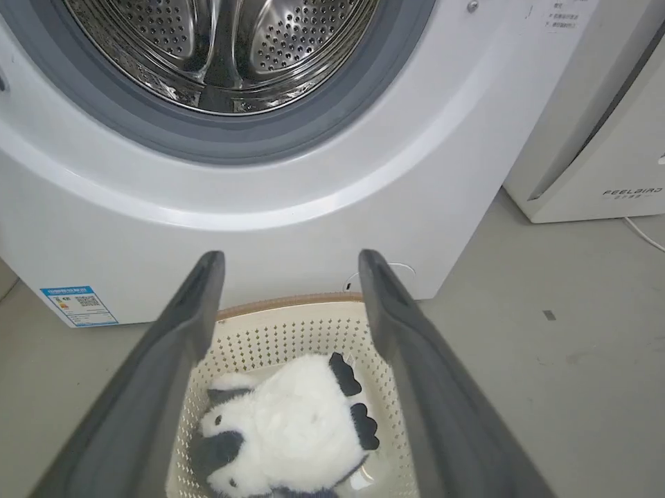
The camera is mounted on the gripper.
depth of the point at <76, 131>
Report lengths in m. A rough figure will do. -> 0.30m.
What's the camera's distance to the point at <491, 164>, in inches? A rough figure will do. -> 16in.
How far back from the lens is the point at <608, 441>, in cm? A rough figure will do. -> 51cm.
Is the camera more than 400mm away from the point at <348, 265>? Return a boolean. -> True
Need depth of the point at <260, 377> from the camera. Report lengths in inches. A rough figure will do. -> 20in.
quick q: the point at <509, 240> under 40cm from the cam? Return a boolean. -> False
